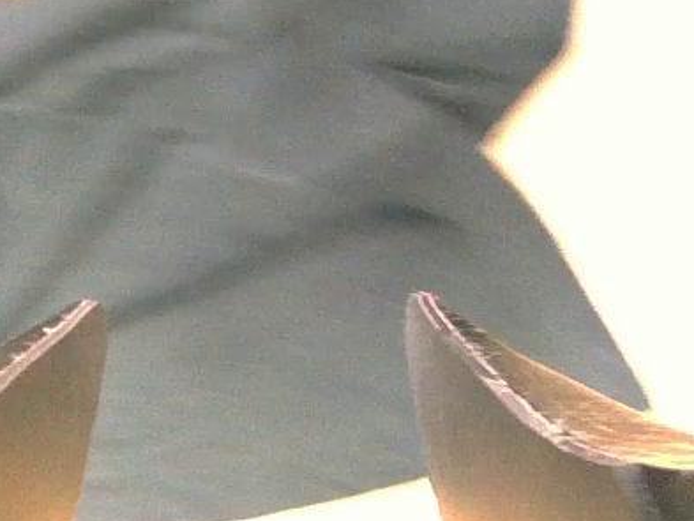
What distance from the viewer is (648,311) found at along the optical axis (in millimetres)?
232

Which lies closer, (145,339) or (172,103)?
(172,103)

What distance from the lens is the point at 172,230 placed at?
248 mm

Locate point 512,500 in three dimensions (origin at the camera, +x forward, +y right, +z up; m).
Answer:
(0.086, 0.019, -0.028)

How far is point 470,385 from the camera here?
0.337 feet

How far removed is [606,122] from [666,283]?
0.06 metres

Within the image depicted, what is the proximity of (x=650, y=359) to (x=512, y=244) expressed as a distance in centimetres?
5.8

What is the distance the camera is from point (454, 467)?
0.374 feet

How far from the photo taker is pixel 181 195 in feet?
0.80

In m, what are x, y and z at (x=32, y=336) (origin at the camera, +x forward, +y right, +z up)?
(0.116, -0.054, -0.013)

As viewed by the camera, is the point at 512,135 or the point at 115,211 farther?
the point at 115,211

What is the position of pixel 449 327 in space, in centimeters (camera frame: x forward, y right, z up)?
(12.3, 1.7, -1.1)

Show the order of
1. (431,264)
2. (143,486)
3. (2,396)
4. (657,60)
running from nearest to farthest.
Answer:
(2,396) → (657,60) → (431,264) → (143,486)

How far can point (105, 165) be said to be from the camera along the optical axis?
0.24 meters

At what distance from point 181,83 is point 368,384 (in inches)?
4.91

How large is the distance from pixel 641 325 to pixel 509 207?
0.06 m

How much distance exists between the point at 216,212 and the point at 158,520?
0.458 ft

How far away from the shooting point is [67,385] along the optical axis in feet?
0.38

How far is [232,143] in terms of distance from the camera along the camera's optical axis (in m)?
0.23

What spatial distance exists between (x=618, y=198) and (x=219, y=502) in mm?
189

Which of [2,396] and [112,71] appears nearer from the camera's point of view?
[2,396]

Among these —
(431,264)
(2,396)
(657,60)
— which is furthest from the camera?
(431,264)

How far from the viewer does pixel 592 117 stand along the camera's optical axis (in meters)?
0.21
